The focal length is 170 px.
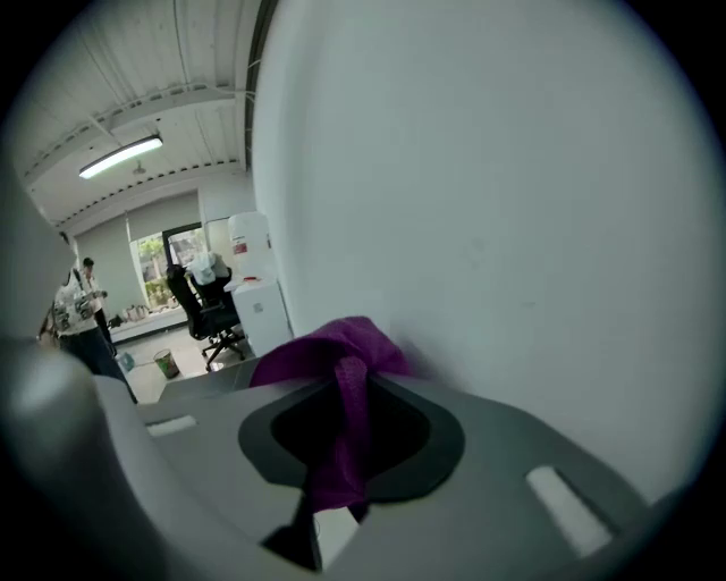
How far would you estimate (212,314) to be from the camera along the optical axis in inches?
58.04

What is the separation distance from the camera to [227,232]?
2604 millimetres

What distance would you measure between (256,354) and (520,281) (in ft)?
4.78

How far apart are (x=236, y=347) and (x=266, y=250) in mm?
1763

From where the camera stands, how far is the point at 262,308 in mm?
1054

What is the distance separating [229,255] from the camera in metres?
2.67

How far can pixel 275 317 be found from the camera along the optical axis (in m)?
1.11

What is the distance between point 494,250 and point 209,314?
218.2cm

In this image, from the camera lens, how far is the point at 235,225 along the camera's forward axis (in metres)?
0.93

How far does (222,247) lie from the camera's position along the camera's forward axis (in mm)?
2592

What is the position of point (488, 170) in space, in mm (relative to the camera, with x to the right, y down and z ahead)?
(66, -60, 67)

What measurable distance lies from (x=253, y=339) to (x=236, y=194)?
3239 millimetres

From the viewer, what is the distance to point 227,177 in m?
2.57

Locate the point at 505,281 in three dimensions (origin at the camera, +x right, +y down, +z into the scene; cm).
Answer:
(7.9, -0.3, 7.8)

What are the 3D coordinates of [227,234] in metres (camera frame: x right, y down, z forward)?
(-2.485, -0.970, 2.610)

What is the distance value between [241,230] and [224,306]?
1.18 meters

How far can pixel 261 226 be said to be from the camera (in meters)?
1.02
